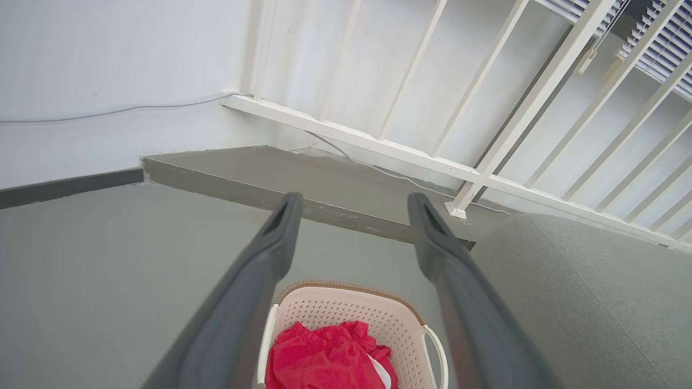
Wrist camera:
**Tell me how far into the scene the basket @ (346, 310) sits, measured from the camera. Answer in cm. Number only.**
50.0

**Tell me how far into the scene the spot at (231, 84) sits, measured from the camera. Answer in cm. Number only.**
70.6

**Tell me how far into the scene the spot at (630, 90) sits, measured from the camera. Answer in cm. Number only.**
82.8

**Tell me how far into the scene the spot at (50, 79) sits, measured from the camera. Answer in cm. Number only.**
45.3

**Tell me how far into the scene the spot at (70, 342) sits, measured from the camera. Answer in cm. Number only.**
38.6

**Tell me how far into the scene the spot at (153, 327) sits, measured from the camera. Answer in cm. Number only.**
44.6

